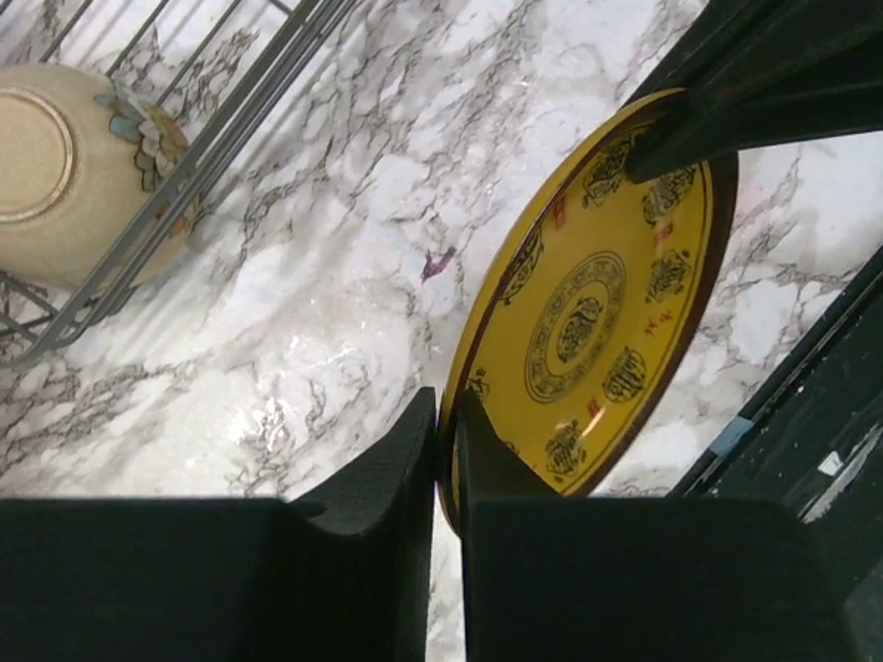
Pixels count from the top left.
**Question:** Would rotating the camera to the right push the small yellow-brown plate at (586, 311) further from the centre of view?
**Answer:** no

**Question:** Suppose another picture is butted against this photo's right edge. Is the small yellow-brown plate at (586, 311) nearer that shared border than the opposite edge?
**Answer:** yes

